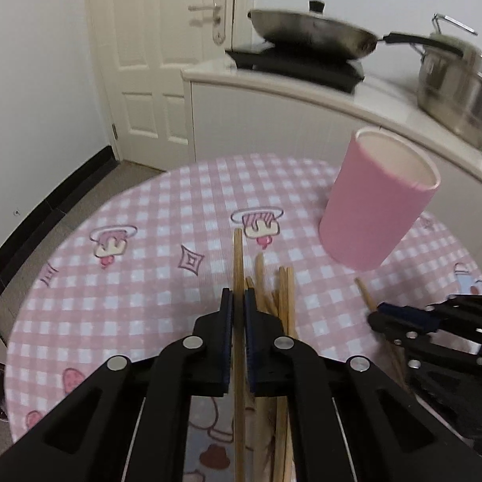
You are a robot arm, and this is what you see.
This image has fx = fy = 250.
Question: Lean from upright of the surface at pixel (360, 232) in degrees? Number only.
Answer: 2

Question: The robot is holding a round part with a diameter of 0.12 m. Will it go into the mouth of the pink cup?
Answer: no

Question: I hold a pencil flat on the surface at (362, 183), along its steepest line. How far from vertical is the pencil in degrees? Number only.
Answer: 1

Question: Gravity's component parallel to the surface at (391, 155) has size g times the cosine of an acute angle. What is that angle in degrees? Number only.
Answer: 21

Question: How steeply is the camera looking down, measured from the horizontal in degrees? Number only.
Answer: 52

